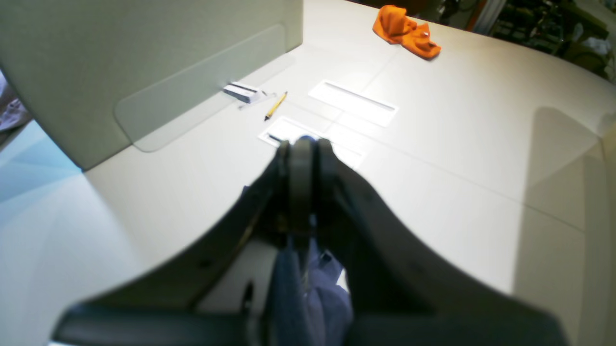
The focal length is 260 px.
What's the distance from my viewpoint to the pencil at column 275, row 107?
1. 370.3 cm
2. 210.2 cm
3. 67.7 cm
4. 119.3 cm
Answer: 3. 67.7 cm
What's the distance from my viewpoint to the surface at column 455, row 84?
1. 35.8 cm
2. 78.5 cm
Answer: 2. 78.5 cm
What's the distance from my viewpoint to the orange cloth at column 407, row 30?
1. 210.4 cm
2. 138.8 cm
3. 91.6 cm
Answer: 3. 91.6 cm
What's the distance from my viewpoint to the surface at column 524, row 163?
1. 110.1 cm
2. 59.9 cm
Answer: 2. 59.9 cm
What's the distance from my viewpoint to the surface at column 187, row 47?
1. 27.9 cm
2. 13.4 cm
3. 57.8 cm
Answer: 3. 57.8 cm
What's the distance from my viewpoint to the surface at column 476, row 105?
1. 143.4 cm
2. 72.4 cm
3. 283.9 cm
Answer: 2. 72.4 cm
